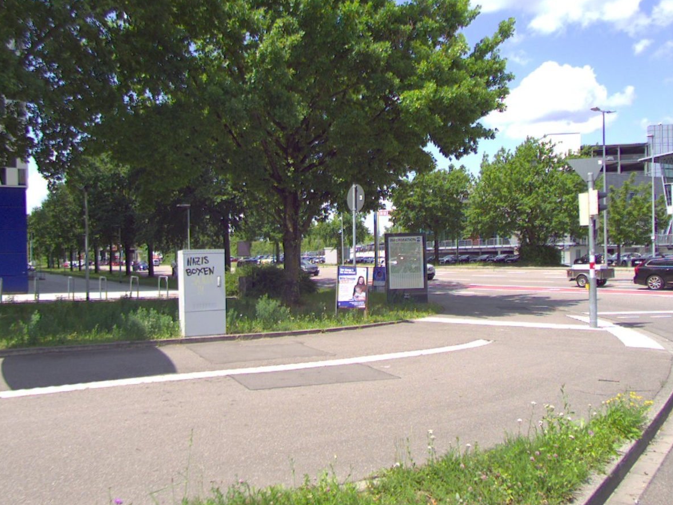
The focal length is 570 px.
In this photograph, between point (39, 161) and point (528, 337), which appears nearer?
point (528, 337)

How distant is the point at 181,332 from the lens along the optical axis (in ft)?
30.8

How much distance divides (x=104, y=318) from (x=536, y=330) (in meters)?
8.89

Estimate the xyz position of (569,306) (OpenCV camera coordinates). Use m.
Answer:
(7.67, 1.71, 19.86)

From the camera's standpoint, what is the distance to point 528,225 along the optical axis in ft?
191

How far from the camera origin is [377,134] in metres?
18.1

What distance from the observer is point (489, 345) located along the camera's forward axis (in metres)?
9.50

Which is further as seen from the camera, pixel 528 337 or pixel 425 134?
pixel 425 134

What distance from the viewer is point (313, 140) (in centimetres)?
2021

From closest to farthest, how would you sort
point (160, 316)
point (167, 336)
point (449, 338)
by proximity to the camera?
point (167, 336), point (449, 338), point (160, 316)

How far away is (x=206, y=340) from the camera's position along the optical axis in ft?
30.9

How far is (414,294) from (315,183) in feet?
15.1

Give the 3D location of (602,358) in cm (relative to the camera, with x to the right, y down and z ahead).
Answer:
(368, 143, 839)

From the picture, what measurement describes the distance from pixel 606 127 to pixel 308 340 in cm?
3506

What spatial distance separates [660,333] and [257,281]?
48.7 feet

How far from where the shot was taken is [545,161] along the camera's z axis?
57479 mm

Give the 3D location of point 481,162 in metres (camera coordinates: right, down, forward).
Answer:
(13.89, -8.35, 56.78)

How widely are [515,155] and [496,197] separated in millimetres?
6236

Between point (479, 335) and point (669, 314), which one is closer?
point (479, 335)

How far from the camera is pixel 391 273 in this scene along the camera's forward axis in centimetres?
1967

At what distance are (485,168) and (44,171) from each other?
48.8m

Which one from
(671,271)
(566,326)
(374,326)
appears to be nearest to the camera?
(374,326)

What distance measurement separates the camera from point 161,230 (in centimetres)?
4526
